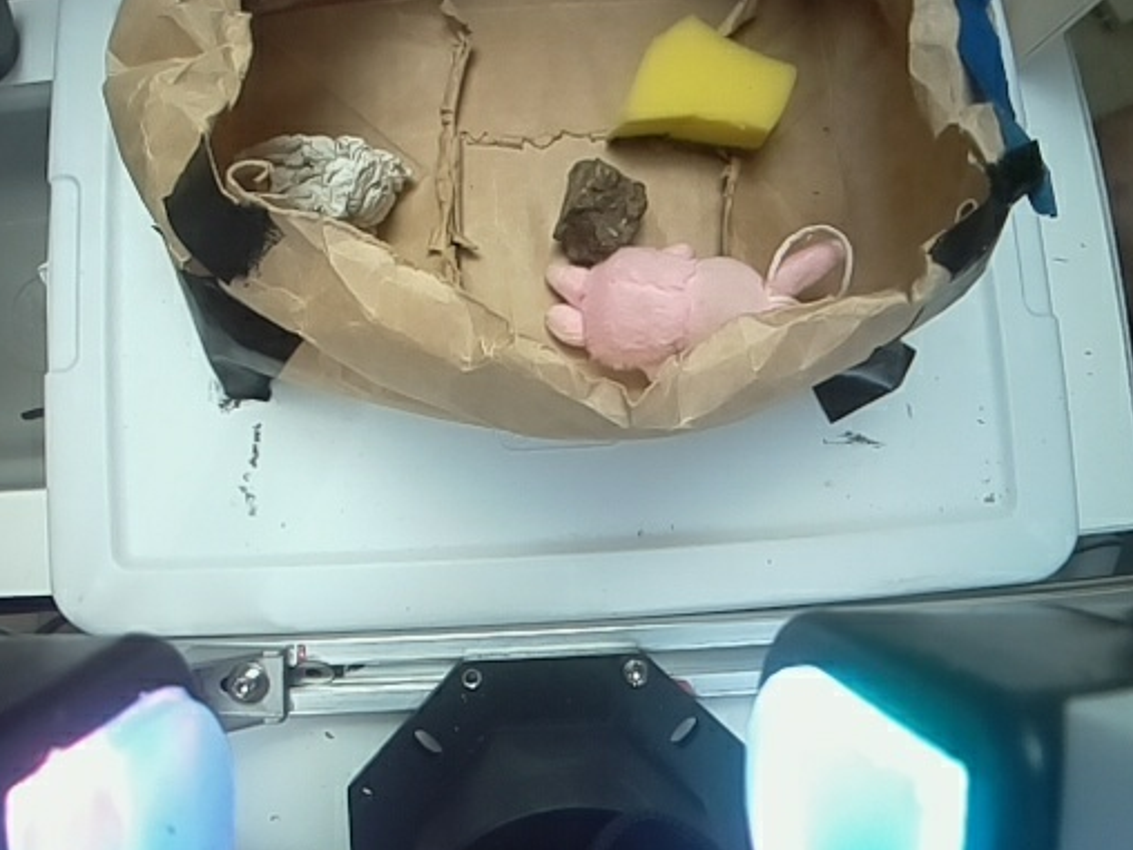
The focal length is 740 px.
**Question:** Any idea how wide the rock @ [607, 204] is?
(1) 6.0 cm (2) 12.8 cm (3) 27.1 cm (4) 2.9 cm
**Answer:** 4

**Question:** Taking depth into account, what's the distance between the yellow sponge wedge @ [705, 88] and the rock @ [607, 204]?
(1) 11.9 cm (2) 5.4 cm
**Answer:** 2

